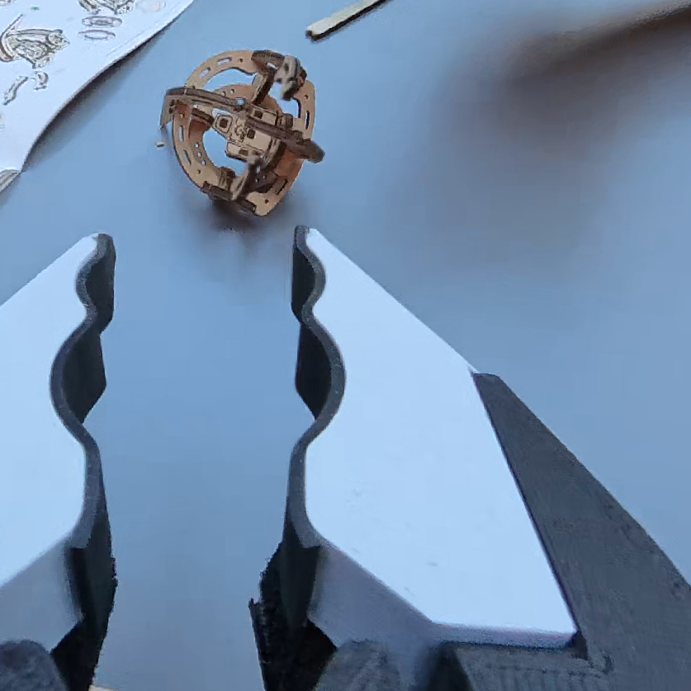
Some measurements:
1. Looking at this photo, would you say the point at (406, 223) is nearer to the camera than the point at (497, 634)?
Nope
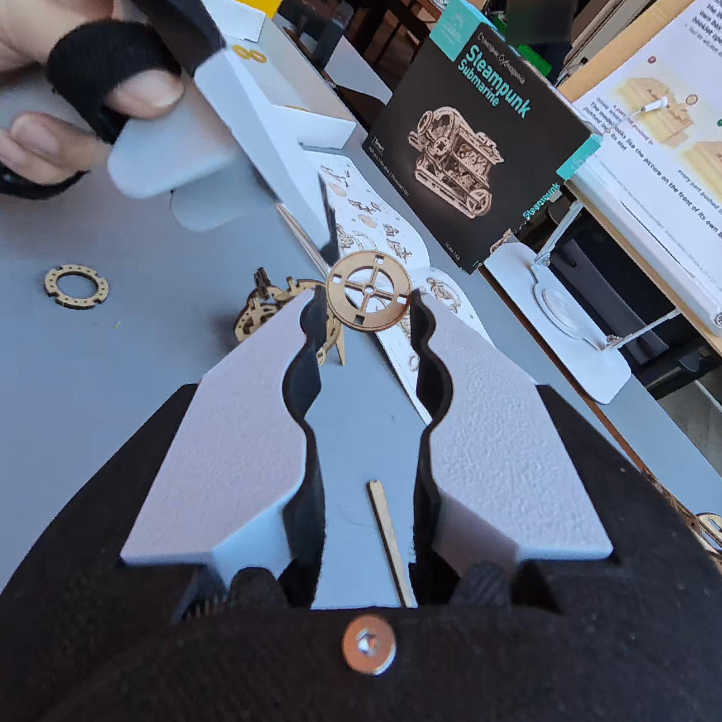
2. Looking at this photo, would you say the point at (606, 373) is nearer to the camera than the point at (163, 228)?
Nope
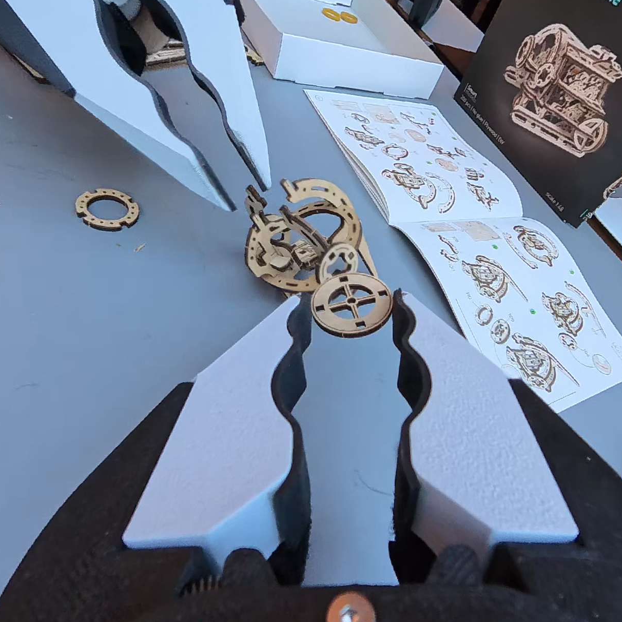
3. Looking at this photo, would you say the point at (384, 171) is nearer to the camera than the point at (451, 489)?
Nope
